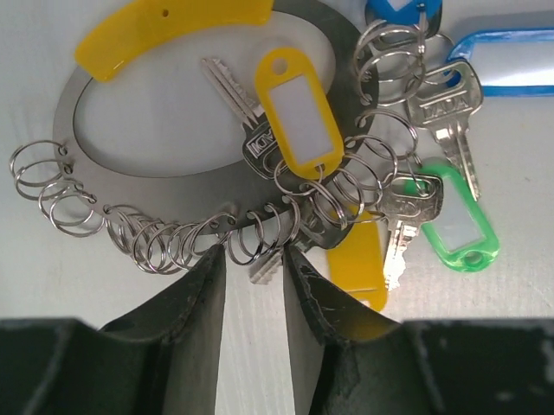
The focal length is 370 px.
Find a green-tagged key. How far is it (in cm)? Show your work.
Position in the image: (460, 233)
Opposite edges: (425, 235), (478, 204)
Size in the image = √((478 - 425)² + (235 - 204)²) = 61 px
Physical size ≈ 2.2 cm
Depth = focal length × physical size / size in the image = 370 × 2.2 / 61 = 13.3 cm
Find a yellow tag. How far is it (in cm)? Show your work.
Position in the image: (289, 90)
Opposite edges: (273, 51), (324, 175)
Size in the image = √((324 - 273)² + (175 - 51)²) = 134 px
Physical size ≈ 4.8 cm
Depth = focal length × physical size / size in the image = 370 × 4.8 / 134 = 13.3 cm
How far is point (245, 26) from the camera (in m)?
0.14
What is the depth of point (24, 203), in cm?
17.3
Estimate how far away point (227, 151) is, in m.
0.15
